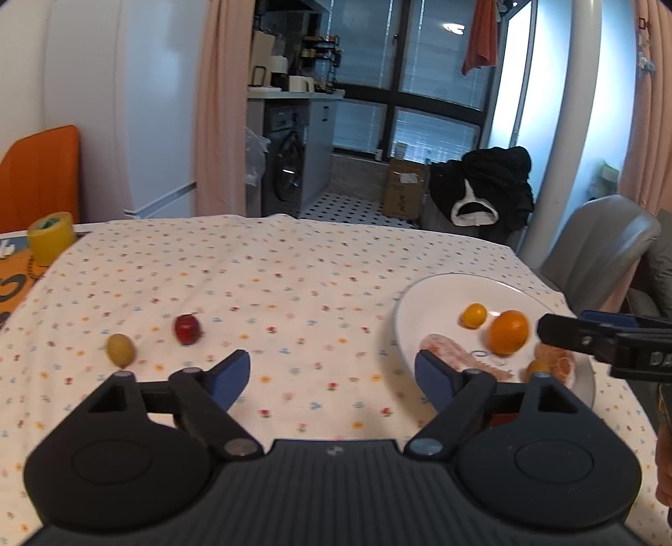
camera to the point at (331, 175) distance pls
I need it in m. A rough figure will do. 2.7
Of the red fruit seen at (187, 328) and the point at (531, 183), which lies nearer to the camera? red fruit seen at (187, 328)
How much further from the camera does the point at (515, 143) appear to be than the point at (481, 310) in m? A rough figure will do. 1.3
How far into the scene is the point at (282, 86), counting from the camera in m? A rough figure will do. 1.7
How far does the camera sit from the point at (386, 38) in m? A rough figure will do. 2.1
